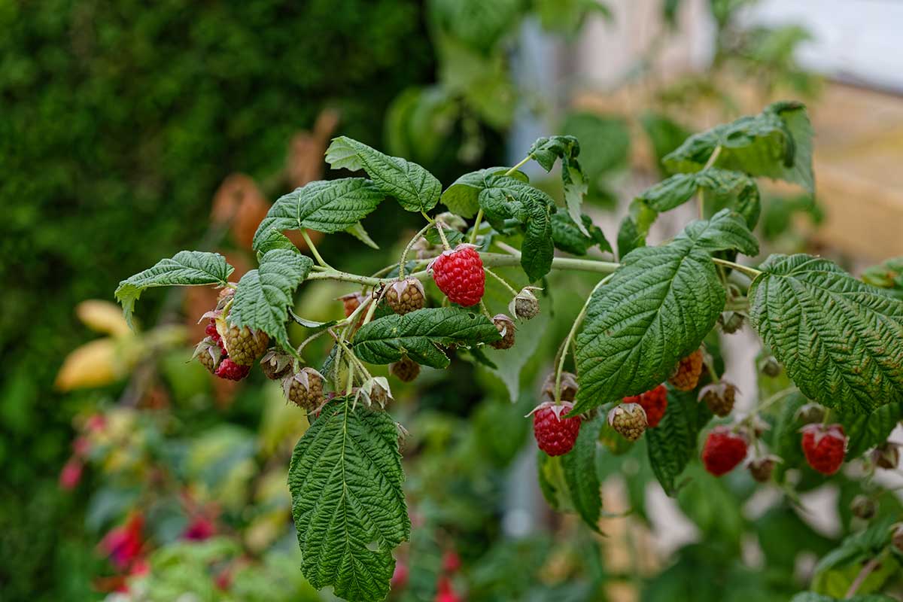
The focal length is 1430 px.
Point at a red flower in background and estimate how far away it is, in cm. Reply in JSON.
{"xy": [125, 542], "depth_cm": 106.8}
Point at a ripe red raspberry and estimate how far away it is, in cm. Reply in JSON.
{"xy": [460, 275], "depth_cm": 47.1}
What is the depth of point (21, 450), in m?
1.565
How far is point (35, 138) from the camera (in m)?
1.497
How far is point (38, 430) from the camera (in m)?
1.562
